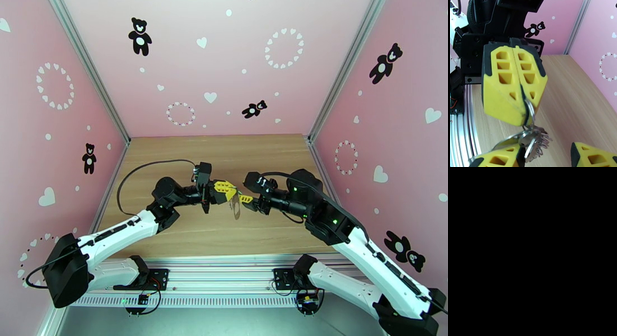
Input: wrist camera: gripper needs up or down to point at the keys at (535, 141)?
Output: up
Input: My fingers vs the keys at (535, 141): how far apart, left to right? Report lengths in cm.
Output: left 1.1
